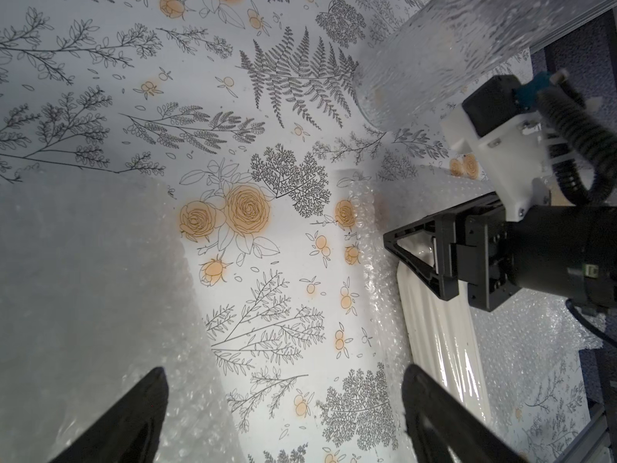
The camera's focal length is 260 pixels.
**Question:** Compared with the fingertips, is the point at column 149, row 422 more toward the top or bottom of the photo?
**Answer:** Bottom.

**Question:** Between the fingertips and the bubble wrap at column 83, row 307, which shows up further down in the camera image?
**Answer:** The fingertips.

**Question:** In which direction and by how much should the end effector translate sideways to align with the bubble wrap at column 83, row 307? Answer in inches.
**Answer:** 3.1 inches left.

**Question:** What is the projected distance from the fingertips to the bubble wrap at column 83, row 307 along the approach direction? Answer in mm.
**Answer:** 17 millimetres.

